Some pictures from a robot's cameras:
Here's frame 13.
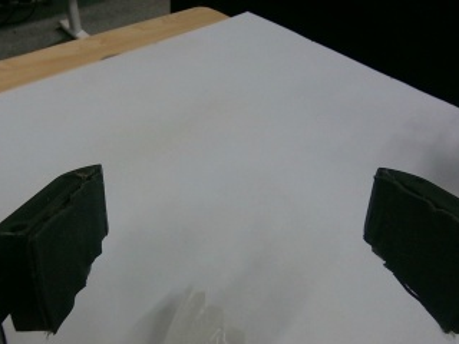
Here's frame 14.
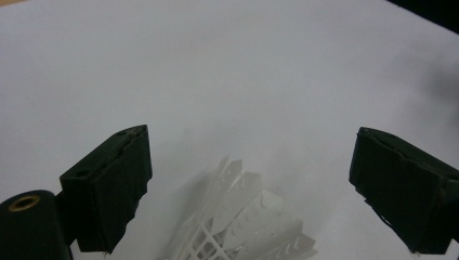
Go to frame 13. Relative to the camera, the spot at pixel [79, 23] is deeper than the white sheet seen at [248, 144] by 49 in.
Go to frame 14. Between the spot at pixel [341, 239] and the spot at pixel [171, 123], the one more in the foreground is the spot at pixel [341, 239].
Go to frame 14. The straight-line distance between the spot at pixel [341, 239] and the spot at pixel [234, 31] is 9 in.
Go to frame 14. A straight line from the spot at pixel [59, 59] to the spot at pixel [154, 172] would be 5 in long.
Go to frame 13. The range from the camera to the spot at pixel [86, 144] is 10 in.
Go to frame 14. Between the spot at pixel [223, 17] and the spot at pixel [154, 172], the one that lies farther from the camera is the spot at pixel [223, 17].
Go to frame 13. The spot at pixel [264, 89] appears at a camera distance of 15 in.
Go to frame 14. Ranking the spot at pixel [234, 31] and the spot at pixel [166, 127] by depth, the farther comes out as the spot at pixel [234, 31].
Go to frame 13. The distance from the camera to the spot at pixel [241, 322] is 7 in.
